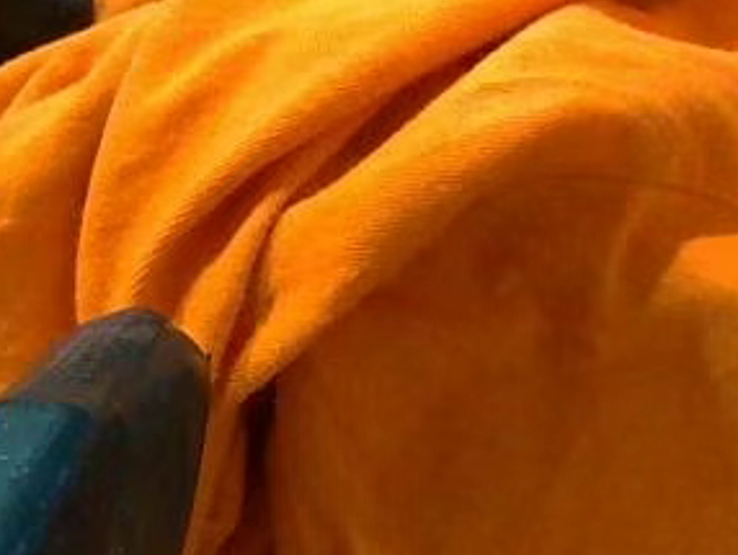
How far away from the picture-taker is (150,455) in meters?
0.086

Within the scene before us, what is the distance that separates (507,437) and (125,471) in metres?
0.075

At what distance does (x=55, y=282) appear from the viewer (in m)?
0.137

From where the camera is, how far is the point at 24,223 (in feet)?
0.444

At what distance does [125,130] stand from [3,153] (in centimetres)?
1.7

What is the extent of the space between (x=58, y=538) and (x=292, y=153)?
0.066 metres

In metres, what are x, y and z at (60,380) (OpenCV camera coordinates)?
(-0.024, 0.008, 0.084)

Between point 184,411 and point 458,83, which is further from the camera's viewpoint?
point 458,83

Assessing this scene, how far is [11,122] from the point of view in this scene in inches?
5.49

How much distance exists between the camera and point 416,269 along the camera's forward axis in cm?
13.0

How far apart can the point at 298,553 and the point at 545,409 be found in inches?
1.56

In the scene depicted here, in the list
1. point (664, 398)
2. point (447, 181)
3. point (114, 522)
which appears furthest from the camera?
point (664, 398)

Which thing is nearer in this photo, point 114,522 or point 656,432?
point 114,522

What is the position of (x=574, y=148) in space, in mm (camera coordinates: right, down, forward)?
(24, -15, 121)

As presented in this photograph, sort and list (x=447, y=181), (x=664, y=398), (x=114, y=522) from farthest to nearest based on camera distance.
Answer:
(x=664, y=398), (x=447, y=181), (x=114, y=522)

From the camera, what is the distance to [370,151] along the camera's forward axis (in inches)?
4.98

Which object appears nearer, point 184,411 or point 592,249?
point 184,411

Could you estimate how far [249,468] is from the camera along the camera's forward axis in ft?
0.455

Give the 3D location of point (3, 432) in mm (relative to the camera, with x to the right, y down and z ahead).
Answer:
(-26, 11, 77)

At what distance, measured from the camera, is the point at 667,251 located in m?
0.135

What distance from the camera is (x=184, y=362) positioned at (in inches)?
3.84
